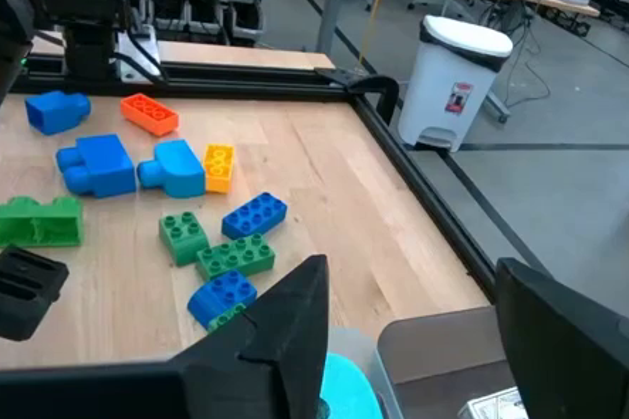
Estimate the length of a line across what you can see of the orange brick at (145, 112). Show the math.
Real span ≈ 7.5 cm
Opposite edges: (122, 99), (174, 128)
Span in the image = √((174 - 122)² + (128 - 99)²) = 60 px
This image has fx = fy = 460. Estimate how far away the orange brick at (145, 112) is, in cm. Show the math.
Distance = focal length · real span / span in the image = 460 · 7.5 / 60 = 57.5 cm
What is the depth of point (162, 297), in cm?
38.5
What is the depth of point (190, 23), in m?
2.028
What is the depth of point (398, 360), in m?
0.349
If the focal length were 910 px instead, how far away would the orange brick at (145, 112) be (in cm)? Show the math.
Distance = focal length · real span / span in the image = 910 · 7.5 / 60 = 113.8 cm
